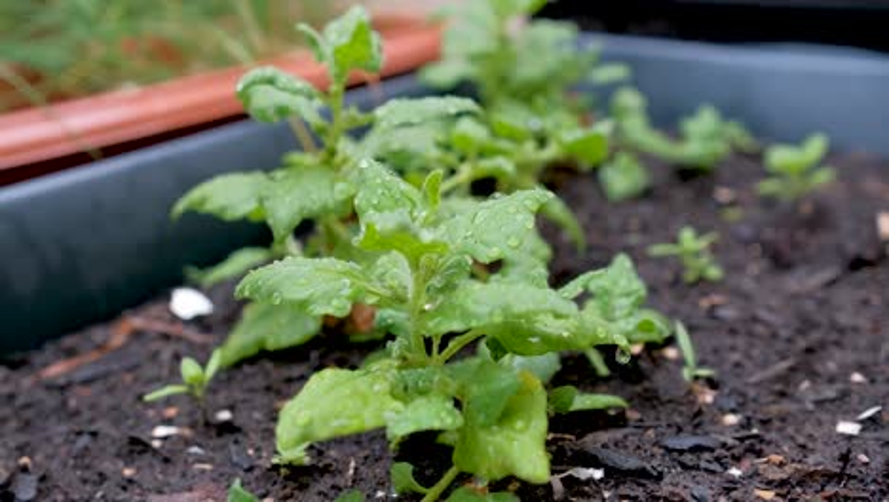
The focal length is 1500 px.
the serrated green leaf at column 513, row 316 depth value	32.8cm
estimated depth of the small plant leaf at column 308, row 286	34.1cm
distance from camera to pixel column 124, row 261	49.1cm
